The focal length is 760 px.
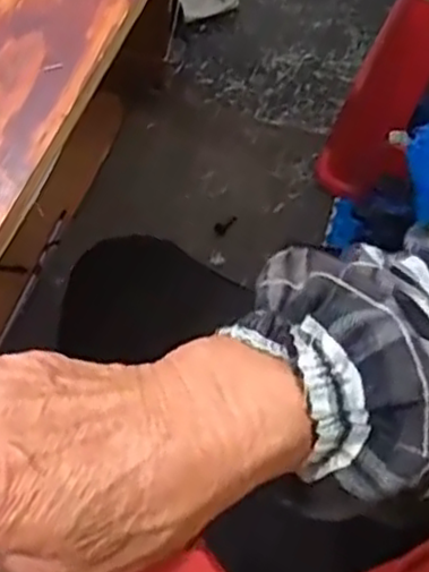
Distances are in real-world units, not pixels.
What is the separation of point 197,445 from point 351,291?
0.082 m

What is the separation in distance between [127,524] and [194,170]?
3.528 feet

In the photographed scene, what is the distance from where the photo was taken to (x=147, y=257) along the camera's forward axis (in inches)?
24.22

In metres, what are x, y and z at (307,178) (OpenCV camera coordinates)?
(0.154, -0.183, 1.303)

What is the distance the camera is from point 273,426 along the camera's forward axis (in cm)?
26.1

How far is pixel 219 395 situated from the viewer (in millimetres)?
264

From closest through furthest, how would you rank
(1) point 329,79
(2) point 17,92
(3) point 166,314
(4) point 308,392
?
(4) point 308,392 < (2) point 17,92 < (3) point 166,314 < (1) point 329,79

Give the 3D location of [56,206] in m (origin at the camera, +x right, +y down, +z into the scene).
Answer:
(-0.262, -0.130, 1.233)

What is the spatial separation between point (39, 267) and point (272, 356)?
97.7 cm

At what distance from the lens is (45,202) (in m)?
1.224

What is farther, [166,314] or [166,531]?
[166,314]

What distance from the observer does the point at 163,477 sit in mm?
244

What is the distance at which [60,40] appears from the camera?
0.408m

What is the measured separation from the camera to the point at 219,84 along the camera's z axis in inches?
54.52

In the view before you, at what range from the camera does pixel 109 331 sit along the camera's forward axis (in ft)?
1.975

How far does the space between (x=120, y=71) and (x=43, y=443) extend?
1070 mm

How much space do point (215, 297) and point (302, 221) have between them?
685 millimetres

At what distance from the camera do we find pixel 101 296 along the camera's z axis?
0.603 metres

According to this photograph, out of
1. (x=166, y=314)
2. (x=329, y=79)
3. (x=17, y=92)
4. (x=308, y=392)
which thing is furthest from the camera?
(x=329, y=79)

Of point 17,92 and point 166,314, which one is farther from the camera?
point 166,314

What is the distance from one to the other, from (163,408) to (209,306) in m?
0.351

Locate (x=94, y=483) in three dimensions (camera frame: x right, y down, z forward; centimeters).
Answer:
(-3.7, 6.0, 23.9)

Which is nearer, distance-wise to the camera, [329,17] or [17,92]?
[17,92]
